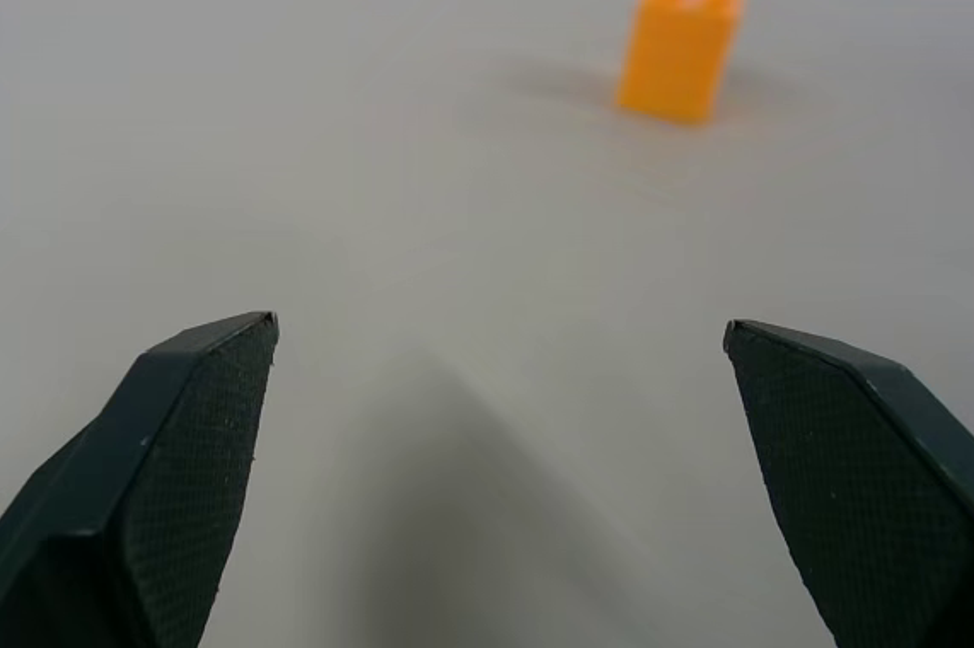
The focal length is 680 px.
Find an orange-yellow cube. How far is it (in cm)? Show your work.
Location: (679, 40)
Endpoints: (634, 27), (725, 55)
Apparent size = √((725 - 634)² + (55 - 27)²) = 95 px
True size ≈ 3.1 cm
Distance from the camera = focal length · true size / apparent size = 680 · 3.1 / 95 = 22.2 cm
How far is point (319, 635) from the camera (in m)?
0.10
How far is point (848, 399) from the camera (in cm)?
7.3
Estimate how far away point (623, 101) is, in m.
0.24
